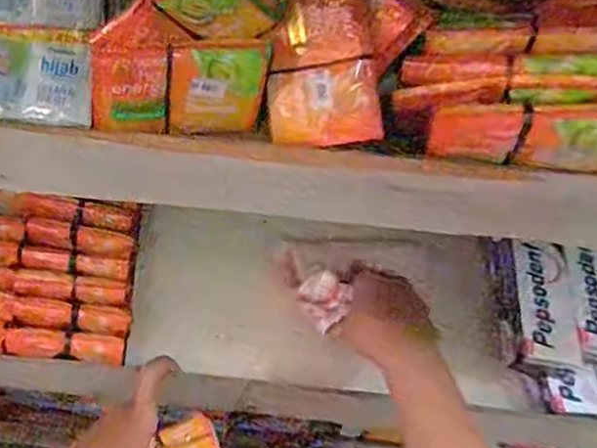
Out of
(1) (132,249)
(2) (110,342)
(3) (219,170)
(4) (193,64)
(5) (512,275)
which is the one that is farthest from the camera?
(5) (512,275)

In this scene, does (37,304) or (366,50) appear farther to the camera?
(37,304)

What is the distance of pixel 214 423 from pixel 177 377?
6.1 cm

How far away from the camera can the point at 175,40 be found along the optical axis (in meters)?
0.330

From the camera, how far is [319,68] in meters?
0.359

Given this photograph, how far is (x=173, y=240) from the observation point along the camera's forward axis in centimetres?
63.7

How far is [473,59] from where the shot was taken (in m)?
0.362

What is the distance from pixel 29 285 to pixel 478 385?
41.8 cm

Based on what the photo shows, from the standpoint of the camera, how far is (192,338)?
1.928ft

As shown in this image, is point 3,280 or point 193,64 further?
point 3,280

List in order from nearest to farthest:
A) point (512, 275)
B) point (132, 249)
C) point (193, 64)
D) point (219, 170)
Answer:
point (193, 64), point (219, 170), point (132, 249), point (512, 275)

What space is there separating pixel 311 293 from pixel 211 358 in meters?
0.109

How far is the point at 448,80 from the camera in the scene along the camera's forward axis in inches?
14.33

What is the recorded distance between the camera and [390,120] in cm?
36.9

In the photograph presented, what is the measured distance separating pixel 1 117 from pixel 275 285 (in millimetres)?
358

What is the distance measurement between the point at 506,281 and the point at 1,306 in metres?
0.454

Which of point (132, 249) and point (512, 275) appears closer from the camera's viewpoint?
point (132, 249)

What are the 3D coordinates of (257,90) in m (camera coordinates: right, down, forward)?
(-0.025, -0.077, 0.360)

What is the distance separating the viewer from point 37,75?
343mm

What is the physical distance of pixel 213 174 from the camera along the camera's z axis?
400mm

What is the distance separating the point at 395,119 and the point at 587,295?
350mm

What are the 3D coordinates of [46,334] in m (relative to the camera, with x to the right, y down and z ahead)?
(-0.210, 0.093, 0.492)

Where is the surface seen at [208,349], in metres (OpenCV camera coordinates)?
(-0.086, 0.117, 0.584)
